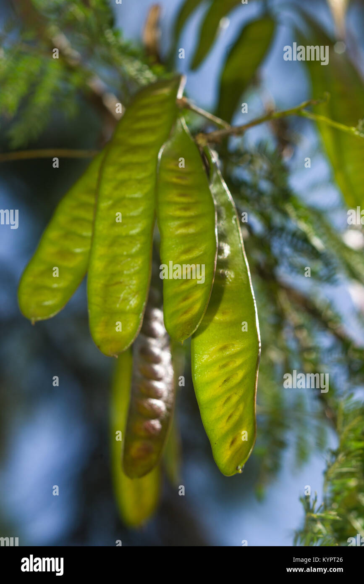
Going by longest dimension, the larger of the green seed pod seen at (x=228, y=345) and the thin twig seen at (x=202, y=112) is the green seed pod.
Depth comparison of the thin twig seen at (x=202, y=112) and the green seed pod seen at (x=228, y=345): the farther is the thin twig.
